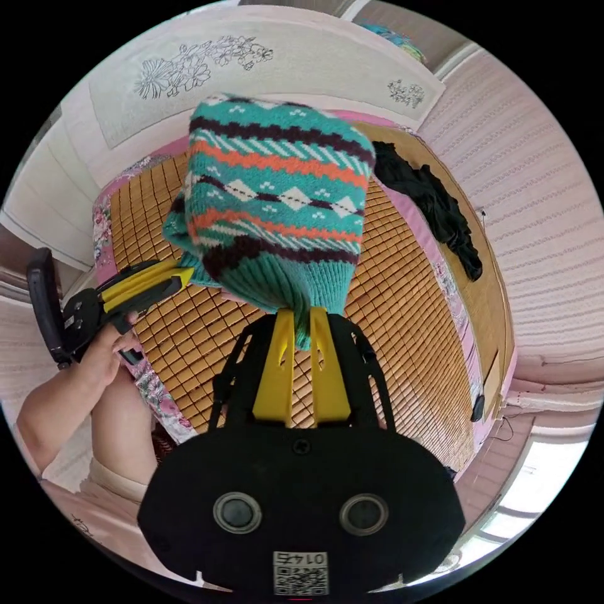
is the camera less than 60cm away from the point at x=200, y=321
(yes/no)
Yes.

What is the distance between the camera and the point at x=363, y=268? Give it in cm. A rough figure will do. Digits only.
41

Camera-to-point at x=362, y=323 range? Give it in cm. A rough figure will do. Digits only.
39

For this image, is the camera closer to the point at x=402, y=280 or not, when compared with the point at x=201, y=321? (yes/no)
No.

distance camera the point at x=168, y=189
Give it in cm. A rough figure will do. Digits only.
31

